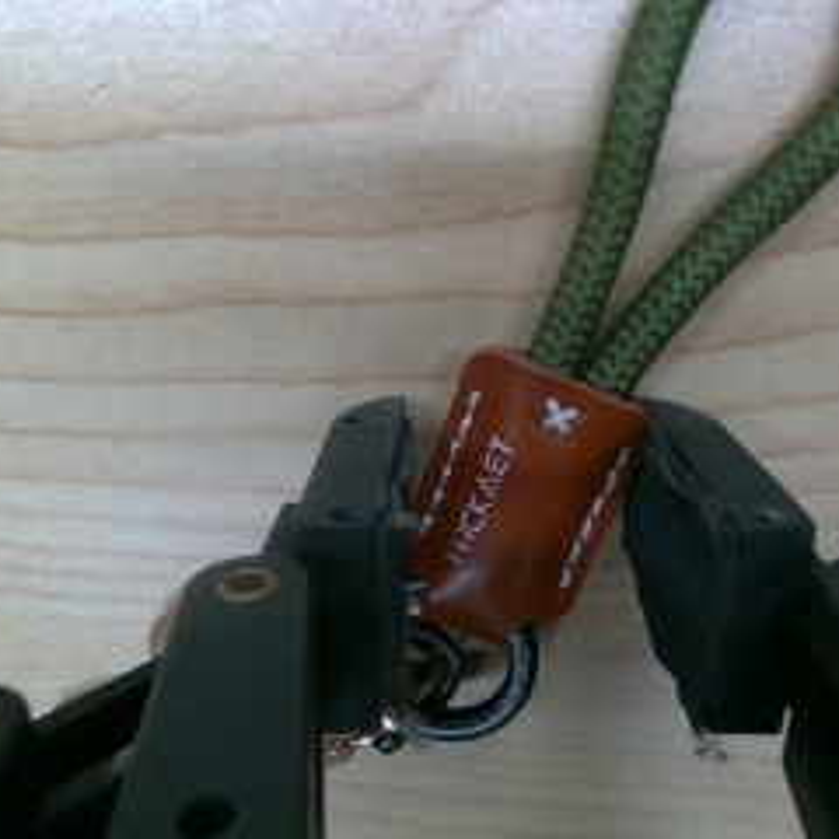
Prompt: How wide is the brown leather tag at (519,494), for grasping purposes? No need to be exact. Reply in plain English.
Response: 21 millimetres wide.

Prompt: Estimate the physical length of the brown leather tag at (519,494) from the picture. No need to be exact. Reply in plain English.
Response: It's about 31 millimetres long.

